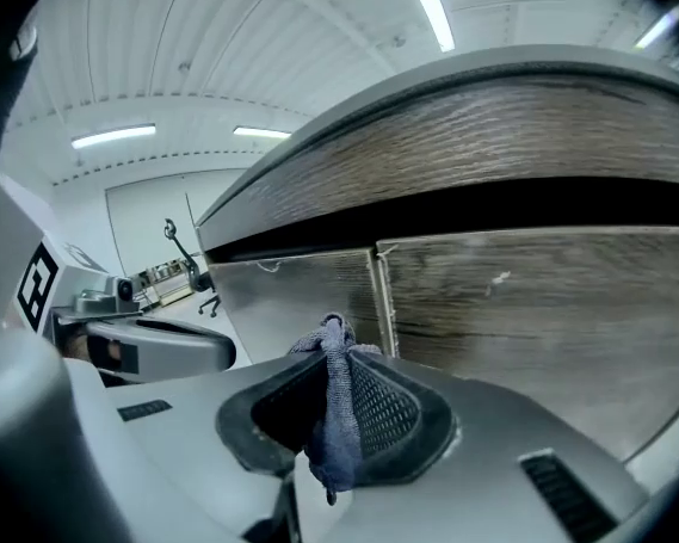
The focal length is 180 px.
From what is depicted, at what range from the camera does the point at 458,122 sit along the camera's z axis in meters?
0.060

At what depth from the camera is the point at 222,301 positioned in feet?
1.153

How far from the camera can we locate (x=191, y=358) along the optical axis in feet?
0.310

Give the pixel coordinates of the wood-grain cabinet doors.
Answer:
(529, 306)

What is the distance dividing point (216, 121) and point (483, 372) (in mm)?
3950

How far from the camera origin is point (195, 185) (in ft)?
10.050

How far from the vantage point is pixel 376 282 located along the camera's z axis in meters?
0.127

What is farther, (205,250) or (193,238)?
(193,238)

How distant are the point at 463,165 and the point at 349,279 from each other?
10.5 cm

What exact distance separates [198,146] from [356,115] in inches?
178.13

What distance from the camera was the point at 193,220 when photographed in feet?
10.427

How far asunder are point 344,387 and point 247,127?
351.6 cm

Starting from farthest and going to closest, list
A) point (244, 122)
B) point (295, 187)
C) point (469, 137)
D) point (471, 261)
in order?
1. point (244, 122)
2. point (295, 187)
3. point (471, 261)
4. point (469, 137)

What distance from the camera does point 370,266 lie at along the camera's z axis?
12.5 cm

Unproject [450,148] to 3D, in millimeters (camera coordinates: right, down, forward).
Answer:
(54, -59, 68)

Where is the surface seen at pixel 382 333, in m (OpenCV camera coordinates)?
(0.035, 0.051, 0.141)

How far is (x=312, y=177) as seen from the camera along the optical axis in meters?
0.118

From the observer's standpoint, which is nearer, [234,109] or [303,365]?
[303,365]

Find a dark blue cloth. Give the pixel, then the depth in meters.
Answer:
(334, 401), 0.098 meters
